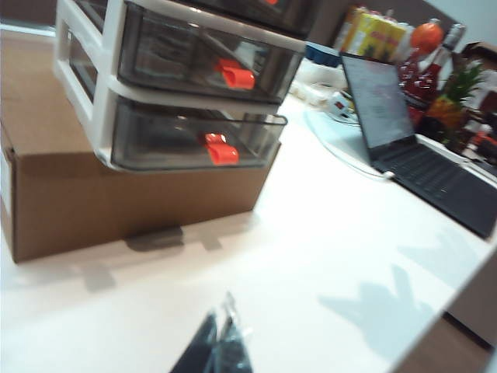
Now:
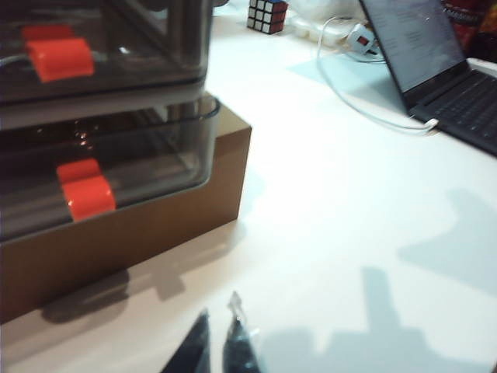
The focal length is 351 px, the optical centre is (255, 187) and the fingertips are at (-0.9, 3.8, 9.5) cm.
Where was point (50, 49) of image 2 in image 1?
[238, 73]
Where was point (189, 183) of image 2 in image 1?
[258, 164]
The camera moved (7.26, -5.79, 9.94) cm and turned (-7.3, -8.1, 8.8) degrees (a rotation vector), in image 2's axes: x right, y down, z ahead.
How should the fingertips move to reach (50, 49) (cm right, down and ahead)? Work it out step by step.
Same point in image 1: (238, 73)
Lens distortion: small
With the camera's turn undone = (238, 73) rotated by (7.3, 8.1, -8.8) degrees = (266, 22)
Shift in x = 266 - 50 = 216 px
Pixels from centre = 266 - 255 = 11 px
Depth = (focal length * move right - pixels from centre * move ahead) / shift = (351 * 7.26 - 11 * 9.94) / 216 = (2548.26 - 109.34) / 216 = 2438.92 / 216 = 11.3 cm
Right of the camera = (x - centre x) * depth / focal length = (50 - 255) * 11.3 / 351 = -6.6 cm
Down from the camera = (y - centre y) * depth / focal length = (49 - 187) * 11.3 / 351 = -4.4 cm
From the fingertips = (right, down, depth) - fingertips = (-6.6, -4.4, 11.3) - (-0.9, 3.8, 9.5) = (-5.7, -8.2, 1.8) cm
Between the fingers? no
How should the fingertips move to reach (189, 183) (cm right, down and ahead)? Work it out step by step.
Same point in image 1: (258, 164)
Lens distortion: small
With the camera's turn undone = (258, 164) rotated by (7.3, 8.1, -8.8) degrees = (301, 114)
Shift in x = 301 - 189 = 112 px
Pixels from centre = 301 - 255 = 46 px
Depth = (focal length * move right - pixels from centre * move ahead) / shift = (351 * 7.26 - 46 * 9.94) / 112 = (2548.26 - 457.24) / 112 = 2091.02 / 112 = 18.7 cm
Right of the camera = (x - centre x) * depth / focal length = (189 - 255) * 18.7 / 351 = -3.5 cm
Down from the camera = (y - centre y) * depth / focal length = (183 - 187) * 18.7 / 351 = -0.2 cm
From the fingertips = (right, down, depth) - fingertips = (-3.5, -0.2, 18.7) - (-0.9, 3.8, 9.5) = (-2.6, -4.0, 9.2) cm
Between the fingers? no
